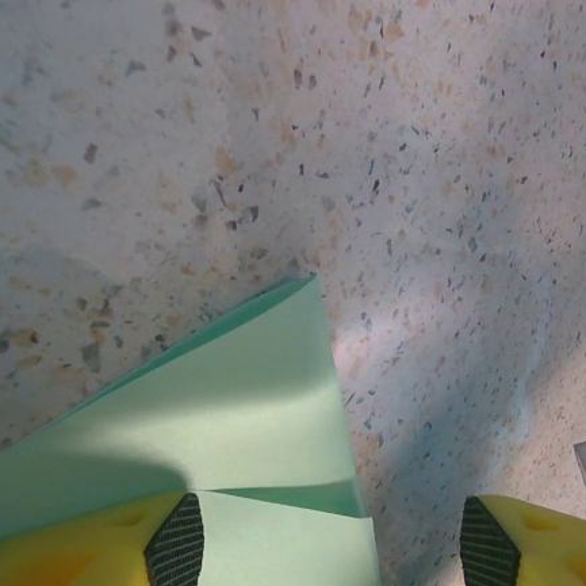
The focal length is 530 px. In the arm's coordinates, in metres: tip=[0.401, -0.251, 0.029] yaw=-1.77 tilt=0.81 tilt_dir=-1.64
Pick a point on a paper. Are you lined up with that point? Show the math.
Paper: at (237, 409)
Going straight down, the gripper lands at: (261, 469)
Gap right in the picture: about -0.004 m
Gap up in the picture: about 0.016 m
Picture right, in the arm's axes = (cos(yaw), sin(yaw)) = (cos(-1.77), sin(-1.77)) = (-0.198, -0.980)
Picture up, in the arm's axes = (-sin(yaw), cos(yaw)) = (0.980, -0.198)
Move = gap right * picture right + gap up * picture up = -0.004 * (-0.198, -0.980) + 0.016 * (0.980, -0.198) = (0.016, 0.001) m
New position = tip + move = (0.401, -0.251) + (0.016, 0.001) = (0.417, -0.250) m
Distance to move = sqrt(0.016^2 + 0.001^2) = 0.016 m
Lined up (within 0.02 m)? 0.016 < 0.02, so yes
